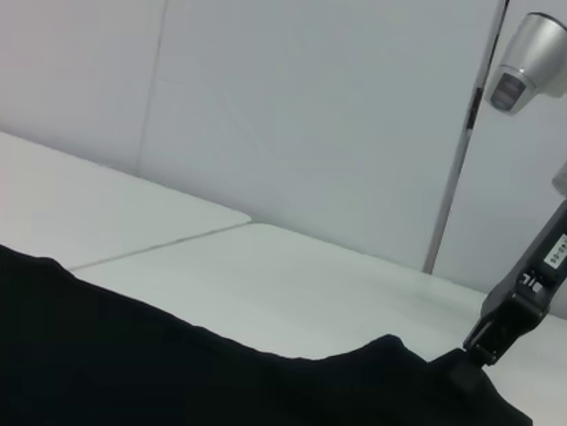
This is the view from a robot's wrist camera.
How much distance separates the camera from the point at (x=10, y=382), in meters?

It's roughly 0.428 m from the lens.

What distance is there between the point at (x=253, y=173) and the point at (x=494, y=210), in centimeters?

I get 26.4 cm.

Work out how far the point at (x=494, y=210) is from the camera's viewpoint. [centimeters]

Maybe 82.5 cm.

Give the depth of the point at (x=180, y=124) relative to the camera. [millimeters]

I'd estimate 955 mm.

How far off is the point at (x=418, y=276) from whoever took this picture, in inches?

About 32.9 in from the camera.

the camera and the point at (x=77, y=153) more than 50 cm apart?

yes

